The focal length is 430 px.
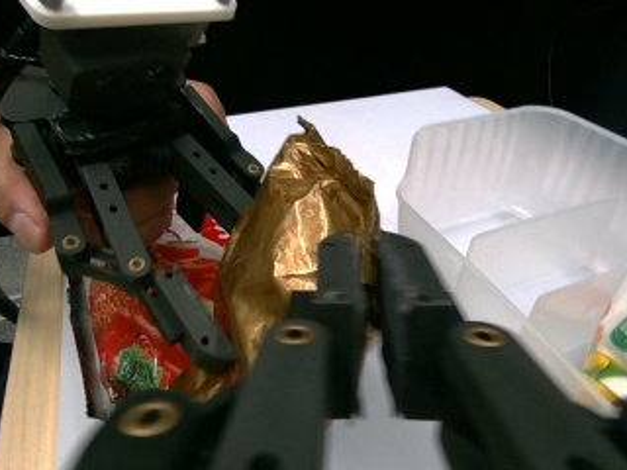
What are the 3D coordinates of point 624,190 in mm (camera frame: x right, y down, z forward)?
(213, -30, 285)

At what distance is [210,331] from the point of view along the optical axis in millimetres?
148

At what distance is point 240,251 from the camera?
143 millimetres

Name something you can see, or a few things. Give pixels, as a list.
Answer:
- clear tray (533,185)

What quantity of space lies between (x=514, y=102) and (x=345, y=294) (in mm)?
1498

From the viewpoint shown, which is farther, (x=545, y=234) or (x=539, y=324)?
(x=545, y=234)

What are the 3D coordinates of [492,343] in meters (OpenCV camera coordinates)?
(0.029, 0.017, 0.067)

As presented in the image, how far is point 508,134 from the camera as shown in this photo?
323 millimetres

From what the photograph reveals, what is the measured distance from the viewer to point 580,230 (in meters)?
0.28

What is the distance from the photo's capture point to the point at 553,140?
1.060 feet

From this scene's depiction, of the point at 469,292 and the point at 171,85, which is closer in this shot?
the point at 171,85

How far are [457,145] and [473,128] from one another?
0.02 meters

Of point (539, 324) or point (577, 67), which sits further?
point (577, 67)

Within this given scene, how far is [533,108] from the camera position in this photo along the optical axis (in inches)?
12.62

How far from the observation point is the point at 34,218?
153 mm

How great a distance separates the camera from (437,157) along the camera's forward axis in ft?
1.01

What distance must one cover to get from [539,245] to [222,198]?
21.0cm

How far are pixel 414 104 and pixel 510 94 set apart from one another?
0.97 meters
